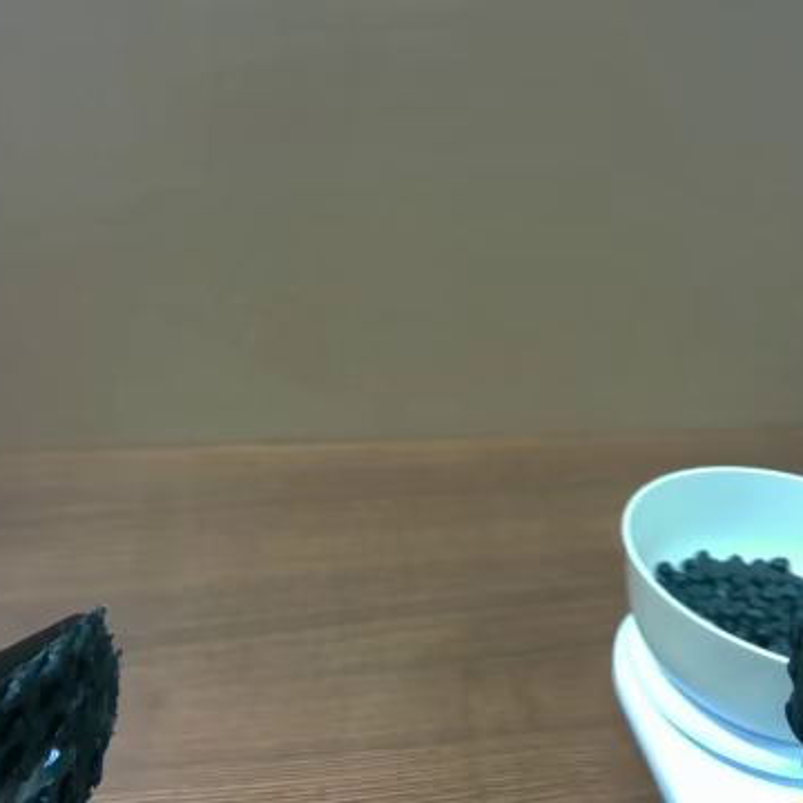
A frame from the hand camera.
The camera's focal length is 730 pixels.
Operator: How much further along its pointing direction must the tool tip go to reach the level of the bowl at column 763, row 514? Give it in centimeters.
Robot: Ignoring sideways offset, the bowl at column 763, row 514 is ahead of the fingertips along the gripper's axis by 28.6 cm.
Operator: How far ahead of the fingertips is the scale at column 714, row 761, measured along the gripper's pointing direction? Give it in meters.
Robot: Projected onto the approach axis, the distance from the fingertips to the scale at column 714, row 761 comes to 0.155 m.
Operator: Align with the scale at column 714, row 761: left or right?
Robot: The scale at column 714, row 761 lies to the gripper's right.
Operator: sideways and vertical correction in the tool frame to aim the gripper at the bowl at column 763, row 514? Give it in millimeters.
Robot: The in-plane displacement from the gripper axis to the bowl at column 763, row 514 amounts to 173 mm right and 176 mm down.
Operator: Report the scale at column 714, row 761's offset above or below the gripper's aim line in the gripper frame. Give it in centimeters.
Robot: For the arm to point straight at the scale at column 714, row 761, its up/down shift in the gripper's own frame is 22.3 cm down.
